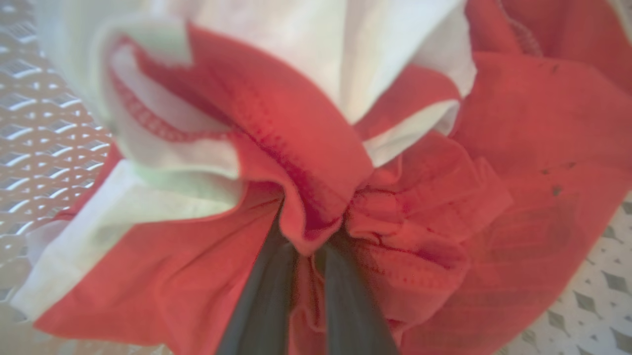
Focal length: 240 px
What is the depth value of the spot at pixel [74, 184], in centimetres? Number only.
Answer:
11.1
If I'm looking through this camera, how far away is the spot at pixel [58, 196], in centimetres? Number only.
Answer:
10.8
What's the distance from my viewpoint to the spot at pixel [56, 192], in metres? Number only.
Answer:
0.106
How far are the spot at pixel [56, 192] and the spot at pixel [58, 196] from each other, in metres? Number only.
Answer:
0.003
